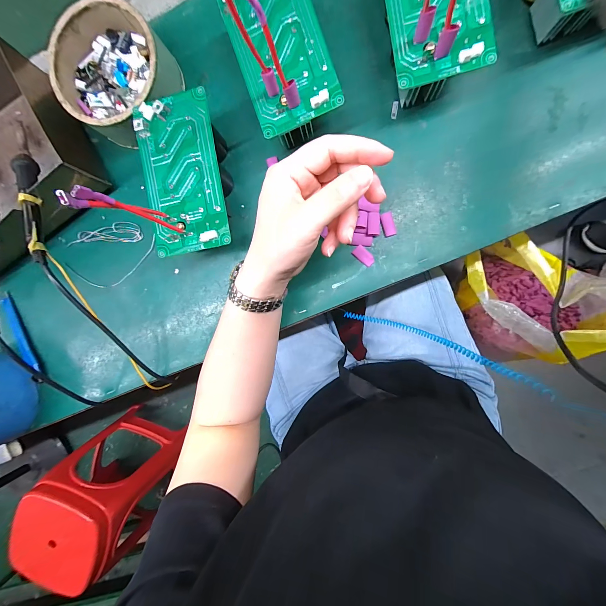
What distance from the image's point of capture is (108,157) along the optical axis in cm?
33.2

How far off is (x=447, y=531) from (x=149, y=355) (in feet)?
1.122

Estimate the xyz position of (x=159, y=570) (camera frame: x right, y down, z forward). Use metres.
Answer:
(-0.100, 0.187, 0.189)

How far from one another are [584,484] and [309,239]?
4.918 feet

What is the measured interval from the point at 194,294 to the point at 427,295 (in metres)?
0.383

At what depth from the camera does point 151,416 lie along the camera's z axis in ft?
3.986

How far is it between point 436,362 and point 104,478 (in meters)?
1.394

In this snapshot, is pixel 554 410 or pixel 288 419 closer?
pixel 288 419

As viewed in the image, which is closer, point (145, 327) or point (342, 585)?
point (342, 585)

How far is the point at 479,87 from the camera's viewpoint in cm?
27.6

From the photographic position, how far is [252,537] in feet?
0.634

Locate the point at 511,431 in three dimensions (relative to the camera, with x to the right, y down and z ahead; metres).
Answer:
(0.783, 0.481, 1.019)

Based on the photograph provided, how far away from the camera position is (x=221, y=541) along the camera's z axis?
19.5 centimetres

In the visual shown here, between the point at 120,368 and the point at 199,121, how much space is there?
31.2 centimetres

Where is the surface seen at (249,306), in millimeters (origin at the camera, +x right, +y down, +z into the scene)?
(-47, 3, 237)

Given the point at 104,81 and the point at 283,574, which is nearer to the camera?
the point at 283,574

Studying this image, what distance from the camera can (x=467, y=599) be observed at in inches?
5.41

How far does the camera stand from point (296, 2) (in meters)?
0.245

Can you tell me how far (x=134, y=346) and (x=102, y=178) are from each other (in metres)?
0.206

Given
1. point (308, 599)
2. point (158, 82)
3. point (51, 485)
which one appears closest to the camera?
point (308, 599)

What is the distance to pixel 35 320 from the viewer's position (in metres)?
0.368

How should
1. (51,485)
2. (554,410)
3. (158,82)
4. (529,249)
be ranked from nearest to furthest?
(158,82) < (529,249) < (51,485) < (554,410)

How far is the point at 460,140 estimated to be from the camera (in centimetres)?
28.2
